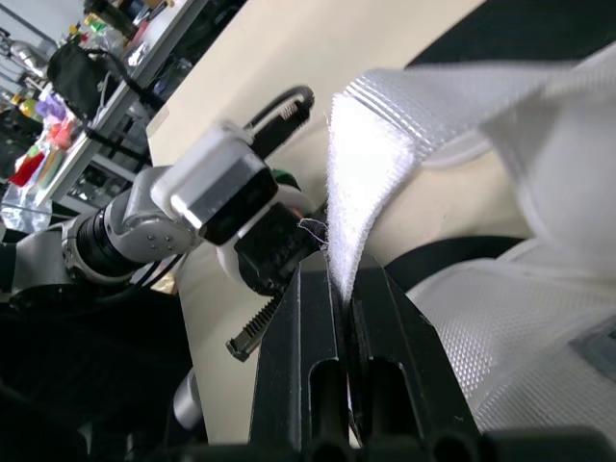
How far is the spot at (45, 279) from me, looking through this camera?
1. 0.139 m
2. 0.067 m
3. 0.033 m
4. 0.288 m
4
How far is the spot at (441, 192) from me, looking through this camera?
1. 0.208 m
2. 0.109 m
1
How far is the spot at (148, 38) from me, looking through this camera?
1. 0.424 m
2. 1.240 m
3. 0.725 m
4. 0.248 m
2
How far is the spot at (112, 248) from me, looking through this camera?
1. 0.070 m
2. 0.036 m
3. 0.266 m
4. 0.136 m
3
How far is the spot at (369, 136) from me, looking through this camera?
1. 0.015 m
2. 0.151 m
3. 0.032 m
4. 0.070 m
4
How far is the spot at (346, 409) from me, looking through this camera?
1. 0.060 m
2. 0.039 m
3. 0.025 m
1
